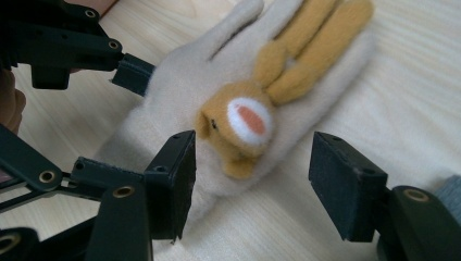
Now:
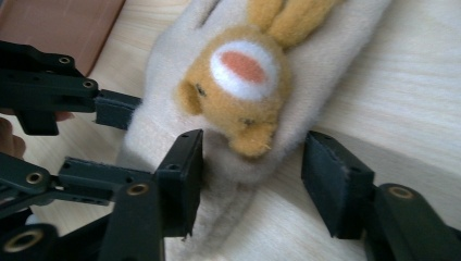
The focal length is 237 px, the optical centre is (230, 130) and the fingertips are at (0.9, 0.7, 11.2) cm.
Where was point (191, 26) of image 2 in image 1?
[204, 57]
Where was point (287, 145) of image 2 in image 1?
[261, 173]
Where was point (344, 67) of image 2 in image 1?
[307, 129]
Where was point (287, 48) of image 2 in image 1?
[276, 105]
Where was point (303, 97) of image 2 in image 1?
[279, 143]
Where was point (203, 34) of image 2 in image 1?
[214, 69]
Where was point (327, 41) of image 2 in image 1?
[301, 108]
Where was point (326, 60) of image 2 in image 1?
[298, 121]
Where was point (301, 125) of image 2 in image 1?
[273, 162]
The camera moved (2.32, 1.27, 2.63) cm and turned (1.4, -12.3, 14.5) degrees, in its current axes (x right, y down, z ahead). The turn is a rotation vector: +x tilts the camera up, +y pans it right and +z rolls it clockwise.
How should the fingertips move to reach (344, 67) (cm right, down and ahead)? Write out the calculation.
Match in image 1: (307, 129)
Lens distortion: small
Without the rotation = (307, 129) rotated by (-1.4, 12.3, -14.5) degrees = (365, 107)
Shift in y = 107 - 67 = 40 px
Pixels from centre = 107 - 130 = -23 px
Depth = (focal length × move down - pixels from centre × move ahead) / shift = (237 × 1.27 - (-23) × 2.63) / 40 = (300.99 - (-60.49)) / 40 = 361.48 / 40 = 9.0 cm
Right of the camera = (x - centre x) × depth / focal length = (344 - 230) × 9.0 / 237 = 4.3 cm
Down from the camera = (y - centre y) × depth / focal length = (67 - 130) × 9.0 / 237 = -2.4 cm
Offset = (right, down, depth) - fingertips = (4.3, -2.4, 9.0) - (0.9, 0.7, 11.2) = (3.4, -3.1, -2.2) cm
If I closed now, would that point be between the fingertips? no
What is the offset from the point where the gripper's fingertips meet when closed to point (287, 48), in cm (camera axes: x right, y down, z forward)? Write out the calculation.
Match in image 1: (276, 105)
Lens distortion: small
Without the rotation = (276, 105) rotated by (-1.4, 12.3, -14.5) degrees = (323, 91)
Shift in y = 91 - 48 = 43 px
Pixels from centre = 91 - 130 = -39 px
Depth = (focal length × move down - pixels from centre × move ahead) / shift = (237 × 1.27 - (-39) × 2.63) / 43 = (300.99 - (-102.57)) / 43 = 403.56 / 43 = 9.4 cm
Right of the camera = (x - centre x) × depth / focal length = (287 - 230) × 9.4 / 237 = 2.3 cm
Down from the camera = (y - centre y) × depth / focal length = (48 - 130) × 9.4 / 237 = -3.3 cm
Offset = (right, down, depth) - fingertips = (2.3, -3.3, 9.4) - (0.9, 0.7, 11.2) = (1.4, -4.0, -1.8) cm
If I closed now, would that point be between the fingertips? no
